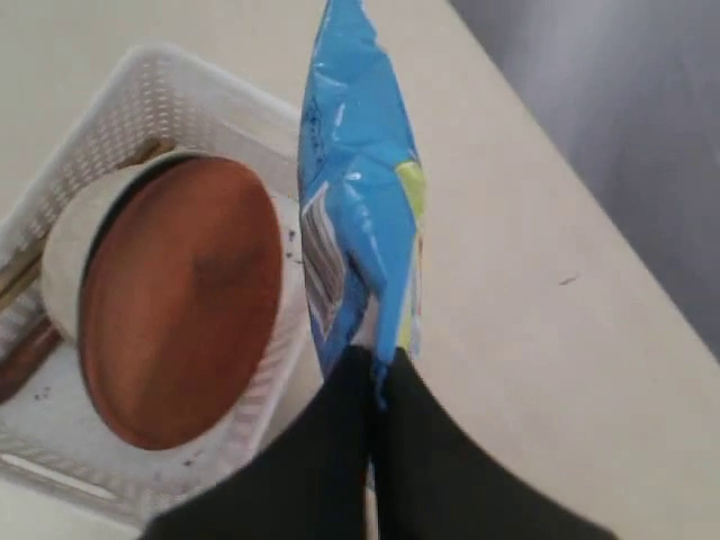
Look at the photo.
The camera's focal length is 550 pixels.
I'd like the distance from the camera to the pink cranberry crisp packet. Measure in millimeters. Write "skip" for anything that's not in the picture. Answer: skip
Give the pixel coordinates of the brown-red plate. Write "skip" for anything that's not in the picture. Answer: (181, 305)
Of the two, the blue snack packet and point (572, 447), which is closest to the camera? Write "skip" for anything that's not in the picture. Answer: blue snack packet
